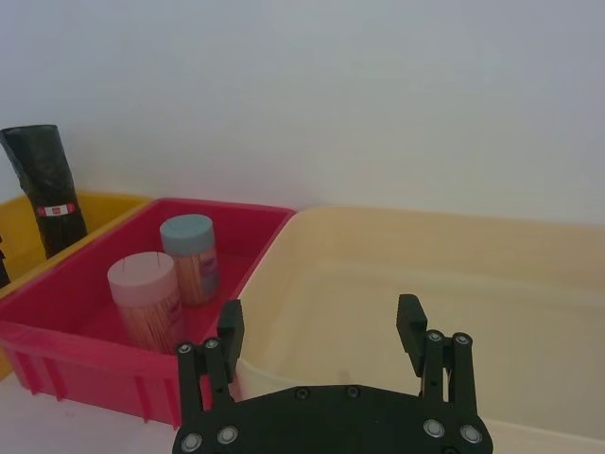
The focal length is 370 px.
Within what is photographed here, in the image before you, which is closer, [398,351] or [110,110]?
[398,351]

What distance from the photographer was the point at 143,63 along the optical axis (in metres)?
0.393

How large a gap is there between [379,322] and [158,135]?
31.7cm

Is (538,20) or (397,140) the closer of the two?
(538,20)

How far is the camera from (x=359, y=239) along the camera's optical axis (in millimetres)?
412

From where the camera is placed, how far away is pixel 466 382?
12.7 centimetres

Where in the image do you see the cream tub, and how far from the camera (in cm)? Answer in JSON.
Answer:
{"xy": [424, 256], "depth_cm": 40.4}

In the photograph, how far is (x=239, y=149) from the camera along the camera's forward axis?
1.362 feet

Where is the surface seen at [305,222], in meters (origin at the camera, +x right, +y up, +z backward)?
(0.002, 0.005, -0.398)

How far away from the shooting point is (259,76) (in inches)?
14.83

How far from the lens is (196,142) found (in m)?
0.420

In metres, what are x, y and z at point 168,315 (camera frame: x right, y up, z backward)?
(-0.106, -0.069, -0.290)

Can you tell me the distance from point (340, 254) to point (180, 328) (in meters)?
0.192

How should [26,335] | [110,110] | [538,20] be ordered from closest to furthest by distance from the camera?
[26,335]
[538,20]
[110,110]

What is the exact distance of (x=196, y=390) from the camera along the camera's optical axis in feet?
0.414

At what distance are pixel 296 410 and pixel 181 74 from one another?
37.9 centimetres

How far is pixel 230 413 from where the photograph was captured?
10.6 centimetres

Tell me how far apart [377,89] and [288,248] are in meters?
0.176
